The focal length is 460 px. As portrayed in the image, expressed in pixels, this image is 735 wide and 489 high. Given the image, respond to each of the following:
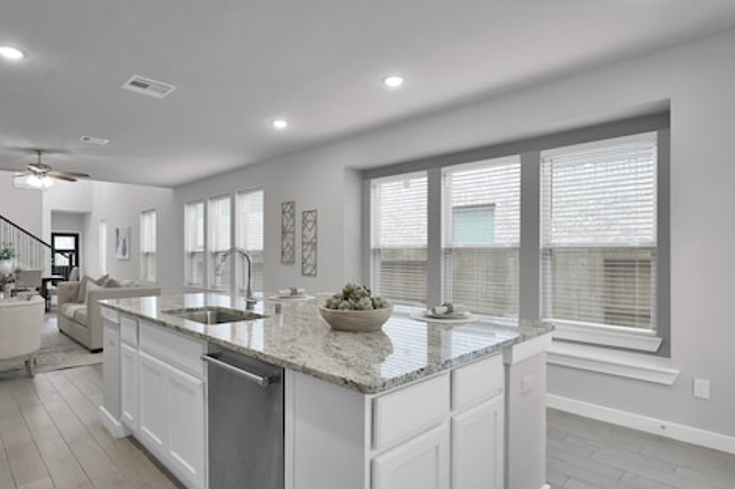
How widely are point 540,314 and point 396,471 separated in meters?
2.90

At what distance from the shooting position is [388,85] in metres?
3.66

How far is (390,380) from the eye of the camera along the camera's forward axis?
1.29 m

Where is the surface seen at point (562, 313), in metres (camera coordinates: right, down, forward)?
(1.59, 0.57, 3.87)

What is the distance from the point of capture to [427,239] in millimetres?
4825

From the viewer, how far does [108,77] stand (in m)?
3.35

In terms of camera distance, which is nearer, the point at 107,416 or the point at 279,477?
the point at 279,477

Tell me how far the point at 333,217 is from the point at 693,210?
3.40m

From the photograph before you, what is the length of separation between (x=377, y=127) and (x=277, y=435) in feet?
12.4

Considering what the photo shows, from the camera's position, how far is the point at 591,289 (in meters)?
3.71

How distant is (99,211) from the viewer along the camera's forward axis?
1165cm

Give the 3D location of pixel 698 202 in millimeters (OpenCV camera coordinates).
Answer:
(2057, -260, 3025)

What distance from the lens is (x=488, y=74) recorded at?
3.47 metres

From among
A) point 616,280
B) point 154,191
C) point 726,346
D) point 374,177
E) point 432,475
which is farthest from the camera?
point 154,191

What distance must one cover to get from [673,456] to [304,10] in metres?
3.38

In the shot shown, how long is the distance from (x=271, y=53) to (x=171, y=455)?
2511 millimetres

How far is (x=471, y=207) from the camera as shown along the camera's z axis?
453 cm

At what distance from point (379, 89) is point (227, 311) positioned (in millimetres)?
2149

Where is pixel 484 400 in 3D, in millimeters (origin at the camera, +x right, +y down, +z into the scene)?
(448, 611, 1804)

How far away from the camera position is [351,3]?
8.17ft

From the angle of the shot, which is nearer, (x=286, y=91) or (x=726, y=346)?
(x=726, y=346)

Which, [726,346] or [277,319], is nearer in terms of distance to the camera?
[277,319]

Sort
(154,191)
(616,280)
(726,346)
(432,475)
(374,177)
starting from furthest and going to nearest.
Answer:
(154,191) → (374,177) → (616,280) → (726,346) → (432,475)
